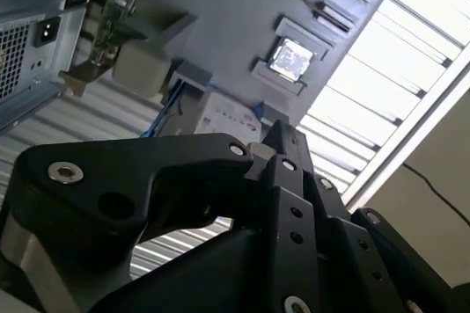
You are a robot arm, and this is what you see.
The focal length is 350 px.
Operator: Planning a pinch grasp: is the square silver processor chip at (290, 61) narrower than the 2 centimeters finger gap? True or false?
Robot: False
